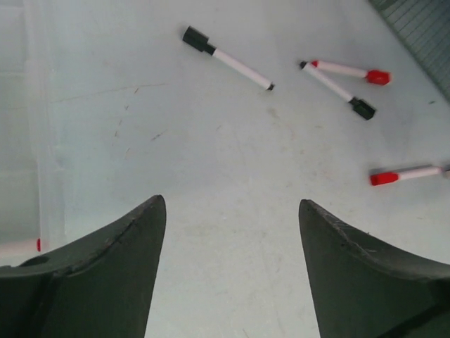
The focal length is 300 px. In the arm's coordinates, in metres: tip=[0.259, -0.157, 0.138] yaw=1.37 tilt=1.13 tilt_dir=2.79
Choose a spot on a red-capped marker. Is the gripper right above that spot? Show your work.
Red-capped marker: pixel (376, 77)
Spot straight below the gripper: (188, 221)
Error right in the picture ≈ 0.218 m
Error up in the picture ≈ 0.172 m
Picture right, in the arm's axes = (cos(yaw), sin(yaw)) = (cos(1.37), sin(1.37)) = (0.199, 0.980)
Picture up, in the arm's axes = (-sin(yaw), cos(yaw)) = (-0.980, 0.199)
Move = error right * picture right + error up * picture up = 0.218 * (0.199, 0.980) + 0.172 * (-0.980, 0.199) = (-0.125, 0.248) m
Goal = tip + move = (0.259, -0.157) + (-0.125, 0.248) = (0.134, 0.091) m
Distance to move = sqrt((-0.125)^2 + 0.248^2) = 0.278 m
Lined up (within 0.02 m)? 0.278 >= 0.02, so no
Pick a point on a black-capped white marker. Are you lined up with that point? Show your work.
Black-capped white marker: pixel (194, 38)
Spot straight below the gripper: (188, 221)
Error right in the picture ≈ -0.002 m
Error up in the picture ≈ 0.177 m
Picture right, in the arm's axes = (cos(yaw), sin(yaw)) = (cos(1.37), sin(1.37)) = (0.199, 0.980)
Picture up, in the arm's axes = (-sin(yaw), cos(yaw)) = (-0.980, 0.199)
Move = error right * picture right + error up * picture up = -0.002 * (0.199, 0.980) + 0.177 * (-0.980, 0.199) = (-0.174, 0.033) m
Goal = tip + move = (0.259, -0.157) + (-0.174, 0.033) = (0.085, -0.124) m
Distance to move = sqrt((-0.174)^2 + 0.033^2) = 0.177 m
Lined up (within 0.02 m)? 0.177 >= 0.02, so no
